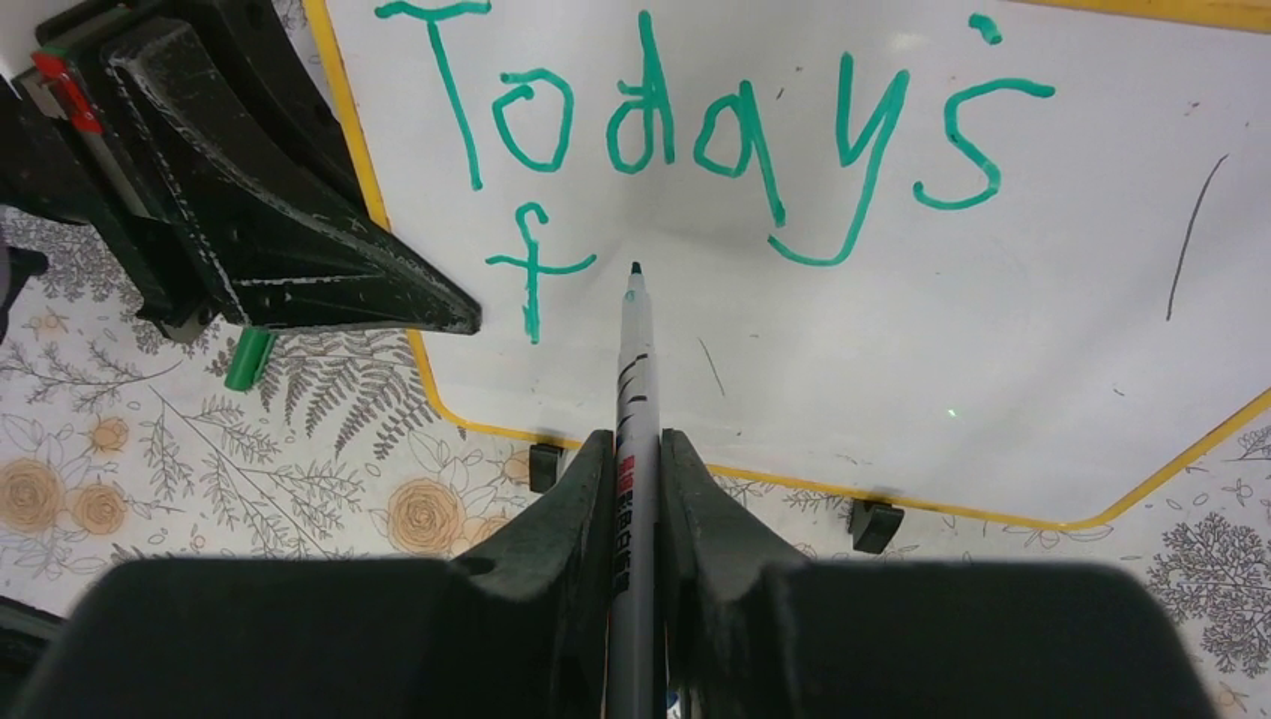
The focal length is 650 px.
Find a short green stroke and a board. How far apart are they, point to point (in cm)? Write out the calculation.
Short green stroke: at (514, 78), depth ~ 16.5 cm
Board: at (894, 180), depth ~ 17.0 cm
Offset across the image ~ 10.2 cm
Depth offset = 17.0 - 16.5 = 0.5 cm
Total distance = sqrt(offset across the image**2 + depth offset**2) = sqrt(10.2**2 + 0.5**2) = 10.2 cm
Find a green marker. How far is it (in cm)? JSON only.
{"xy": [249, 360], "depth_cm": 32.3}
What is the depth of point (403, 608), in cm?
3.2
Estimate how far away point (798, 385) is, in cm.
23.9
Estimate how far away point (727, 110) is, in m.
0.163
